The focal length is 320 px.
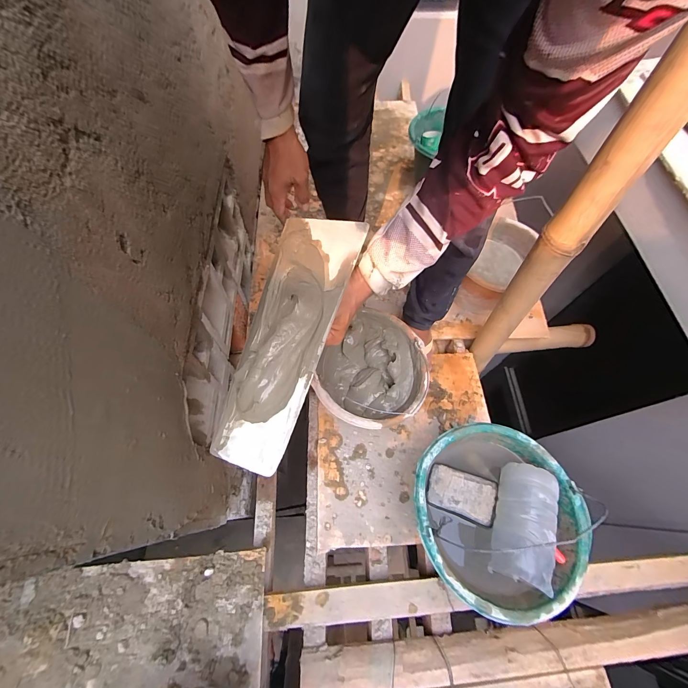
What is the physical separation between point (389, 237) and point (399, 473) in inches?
20.37

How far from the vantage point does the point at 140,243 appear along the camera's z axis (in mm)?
369

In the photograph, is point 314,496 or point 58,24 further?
point 314,496

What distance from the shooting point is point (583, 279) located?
1127 millimetres

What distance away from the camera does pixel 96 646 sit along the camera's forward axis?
1.640 ft

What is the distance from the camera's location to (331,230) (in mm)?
383

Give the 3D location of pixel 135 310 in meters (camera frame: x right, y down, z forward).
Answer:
(-0.230, -0.037, 0.348)

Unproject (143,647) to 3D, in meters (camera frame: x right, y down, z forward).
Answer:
(-0.320, 0.485, 0.506)

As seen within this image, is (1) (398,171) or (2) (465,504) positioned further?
(1) (398,171)

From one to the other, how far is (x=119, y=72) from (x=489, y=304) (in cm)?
81.2

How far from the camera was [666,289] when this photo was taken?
0.562 metres

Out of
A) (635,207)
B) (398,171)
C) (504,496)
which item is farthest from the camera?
(398,171)

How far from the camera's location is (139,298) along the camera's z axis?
358 mm

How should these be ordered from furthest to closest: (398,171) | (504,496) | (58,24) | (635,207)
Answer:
1. (398,171)
2. (635,207)
3. (504,496)
4. (58,24)

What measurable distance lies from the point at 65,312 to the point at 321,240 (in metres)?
0.257

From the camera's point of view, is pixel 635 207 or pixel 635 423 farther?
pixel 635 423

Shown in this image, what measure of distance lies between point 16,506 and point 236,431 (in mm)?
167

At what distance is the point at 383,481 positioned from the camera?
0.679m

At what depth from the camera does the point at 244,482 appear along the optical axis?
734 mm

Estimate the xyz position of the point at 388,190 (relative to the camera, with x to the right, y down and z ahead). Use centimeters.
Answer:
(15.3, -53.3, 109.5)

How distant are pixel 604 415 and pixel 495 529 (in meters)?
0.991

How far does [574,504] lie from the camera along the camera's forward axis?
0.507m

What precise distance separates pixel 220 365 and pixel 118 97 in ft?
1.495
